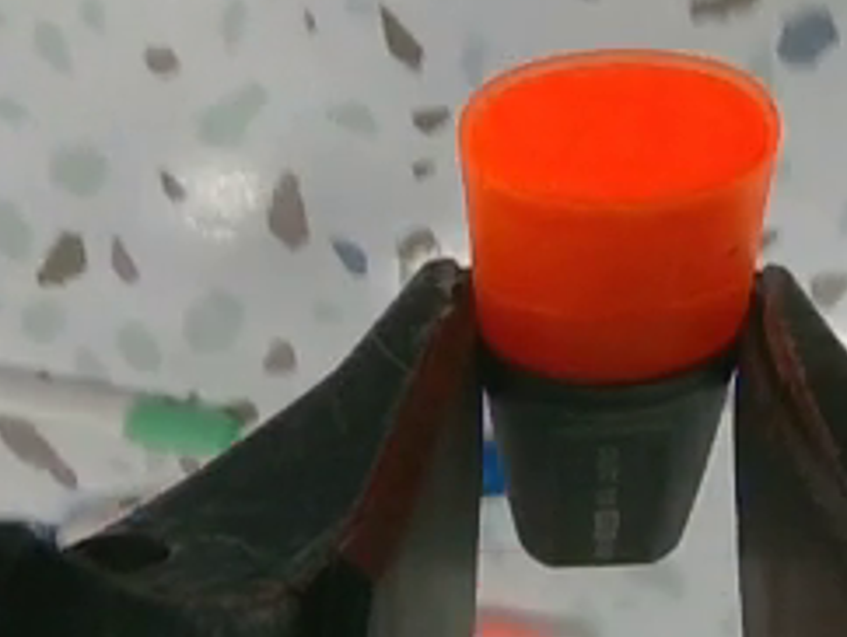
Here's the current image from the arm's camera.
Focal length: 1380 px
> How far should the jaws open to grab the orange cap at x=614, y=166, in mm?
Approximately 26 mm
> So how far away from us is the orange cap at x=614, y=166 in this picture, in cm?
Approximately 12.1 cm
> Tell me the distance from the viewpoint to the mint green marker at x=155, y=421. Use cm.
Approximately 39.4 cm
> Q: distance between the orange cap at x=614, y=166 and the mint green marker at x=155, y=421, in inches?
Approximately 12.4 in
